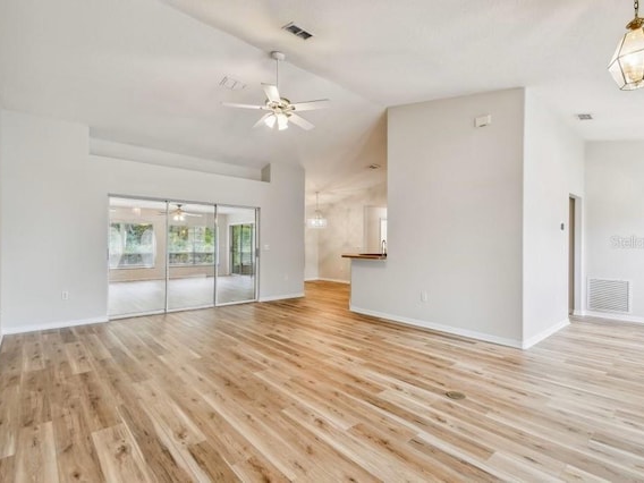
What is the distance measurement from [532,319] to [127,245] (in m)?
7.23

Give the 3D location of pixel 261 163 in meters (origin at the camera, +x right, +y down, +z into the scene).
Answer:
(-1.34, -1.71, 7.49)

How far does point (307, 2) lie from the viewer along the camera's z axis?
2994 mm

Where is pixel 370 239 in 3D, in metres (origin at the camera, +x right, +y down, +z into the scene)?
(1.47, -0.05, 10.50)

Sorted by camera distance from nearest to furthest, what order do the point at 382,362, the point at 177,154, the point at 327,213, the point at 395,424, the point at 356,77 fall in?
1. the point at 395,424
2. the point at 382,362
3. the point at 356,77
4. the point at 177,154
5. the point at 327,213

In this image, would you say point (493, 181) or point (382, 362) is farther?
point (493, 181)

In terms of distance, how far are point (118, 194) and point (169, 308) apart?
218 centimetres

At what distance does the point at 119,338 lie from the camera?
448cm

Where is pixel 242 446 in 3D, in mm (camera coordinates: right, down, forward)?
(-512, 1306, 2162)

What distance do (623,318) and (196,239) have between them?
784 cm

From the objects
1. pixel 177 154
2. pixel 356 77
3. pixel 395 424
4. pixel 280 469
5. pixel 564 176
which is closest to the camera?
pixel 280 469

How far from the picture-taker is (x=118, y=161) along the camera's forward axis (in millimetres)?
5444

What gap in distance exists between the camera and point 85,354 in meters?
3.85

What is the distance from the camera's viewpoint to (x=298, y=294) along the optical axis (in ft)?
26.6

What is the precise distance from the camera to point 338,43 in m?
3.65

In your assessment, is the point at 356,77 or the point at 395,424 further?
the point at 356,77

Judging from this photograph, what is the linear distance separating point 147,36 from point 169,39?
215mm

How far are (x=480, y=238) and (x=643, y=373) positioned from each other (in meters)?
2.08

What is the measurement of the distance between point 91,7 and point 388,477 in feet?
14.9

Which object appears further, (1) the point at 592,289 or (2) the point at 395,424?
(1) the point at 592,289

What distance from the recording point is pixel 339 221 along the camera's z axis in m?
11.2

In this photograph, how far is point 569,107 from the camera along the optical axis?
15.5 ft

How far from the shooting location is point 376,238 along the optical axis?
10.6 m
